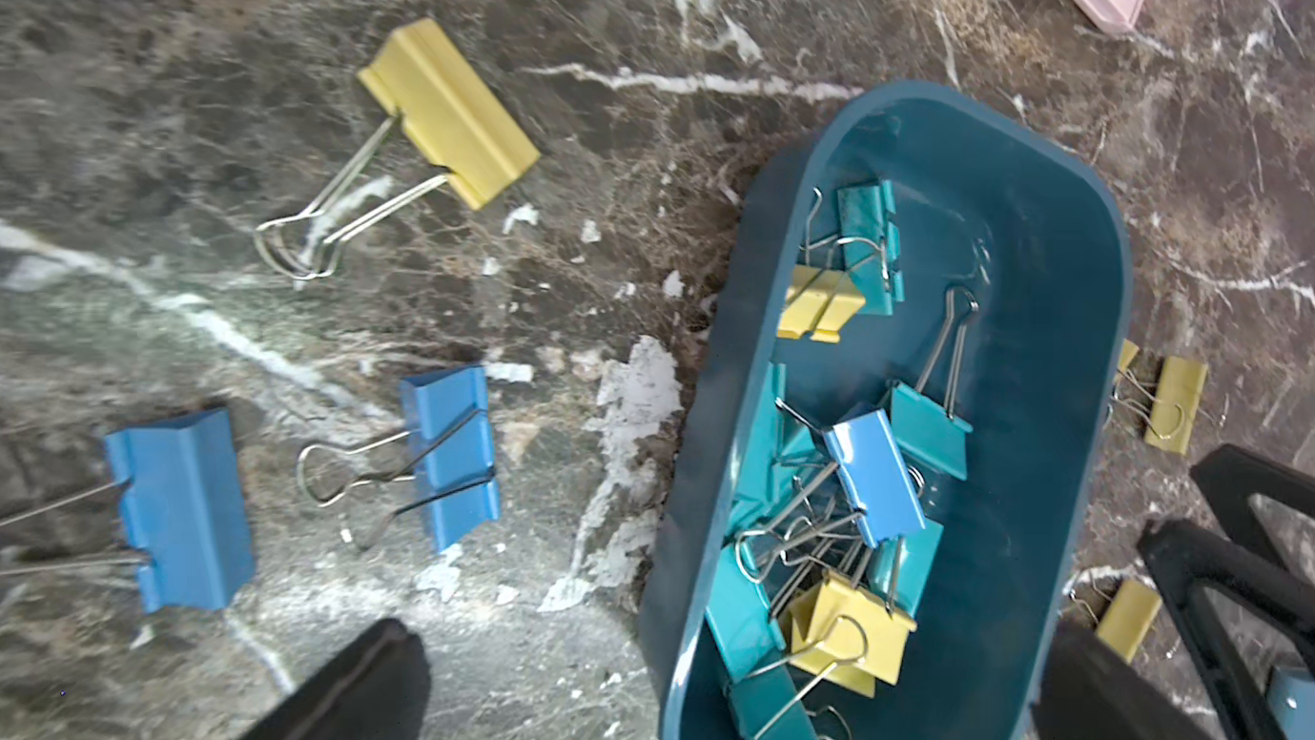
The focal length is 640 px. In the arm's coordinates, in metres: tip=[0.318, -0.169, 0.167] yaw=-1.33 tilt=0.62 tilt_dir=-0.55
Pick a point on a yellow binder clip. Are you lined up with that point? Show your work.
Yellow binder clip: pixel (439, 104)
Going straight down, the gripper lands at: (535, 420)
Offset right in the picture: about -0.030 m
Offset up in the picture: about 0.098 m
Picture right, in the arm's axes = (cos(yaw), sin(yaw)) = (cos(-1.33), sin(-1.33)) = (0.238, -0.971)
Picture up, in the arm's axes = (-sin(yaw), cos(yaw)) = (0.971, 0.238)
Move = offset right * picture right + offset up * picture up = -0.030 * (0.238, -0.971) + 0.098 * (0.971, 0.238) = (0.088, 0.052) m
Goal = tip + move = (0.318, -0.169) + (0.088, 0.052) = (0.406, -0.117) m
Length of the move = sqrt(0.088^2 + 0.052^2) = 0.102 m
Lined up (within 0.02 m)? 0.102 >= 0.02, so no
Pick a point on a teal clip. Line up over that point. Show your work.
Teal clip: pixel (865, 203)
Going straight down, the gripper lands at: (535, 420)
Offset right in the picture: about 0.132 m
Offset up in the picture: about 0.075 m
Picture right, in the arm's axes = (cos(yaw), sin(yaw)) = (cos(-1.33), sin(-1.33)) = (0.238, -0.971)
Picture up, in the arm's axes = (-sin(yaw), cos(yaw)) = (0.971, 0.238)
Move = offset right * picture right + offset up * picture up = 0.132 * (0.238, -0.971) + 0.075 * (0.971, 0.238) = (0.104, -0.110) m
Goal = tip + move = (0.318, -0.169) + (0.104, -0.110) = (0.422, -0.279) m
Length of the move = sqrt(0.104^2 + (-0.110)^2) = 0.151 m
Lined up before moving (within 0.02 m)? 0.151 >= 0.02, so no
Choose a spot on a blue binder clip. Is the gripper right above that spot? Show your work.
Blue binder clip: pixel (172, 462)
Going straight down, the gripper lands at: (535, 420)
Offset right in the picture: about -0.100 m
Offset up in the picture: about 0.003 m
Picture right, in the arm's axes = (cos(yaw), sin(yaw)) = (cos(-1.33), sin(-1.33)) = (0.238, -0.971)
Picture up, in the arm's axes = (-sin(yaw), cos(yaw)) = (0.971, 0.238)
Move = offset right * picture right + offset up * picture up = -0.100 * (0.238, -0.971) + 0.003 * (0.971, 0.238) = (-0.021, 0.098) m
Goal = tip + move = (0.318, -0.169) + (-0.021, 0.098) = (0.297, -0.071) m
Length of the move = sqrt((-0.021)^2 + 0.098^2) = 0.100 m
Lined up (within 0.02 m)? 0.100 >= 0.02, so no
